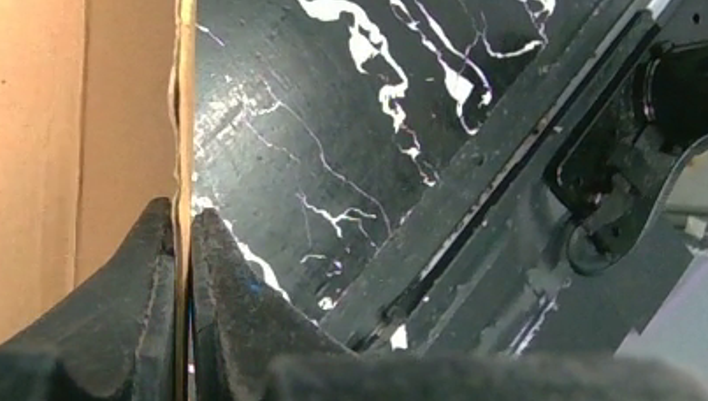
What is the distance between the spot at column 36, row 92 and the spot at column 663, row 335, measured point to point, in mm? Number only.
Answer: 416
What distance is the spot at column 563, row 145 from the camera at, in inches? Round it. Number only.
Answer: 18
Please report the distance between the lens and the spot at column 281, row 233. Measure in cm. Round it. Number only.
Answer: 37
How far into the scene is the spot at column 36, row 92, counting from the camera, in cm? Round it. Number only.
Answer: 21
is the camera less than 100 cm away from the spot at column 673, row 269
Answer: yes
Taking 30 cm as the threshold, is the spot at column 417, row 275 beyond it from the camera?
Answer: yes
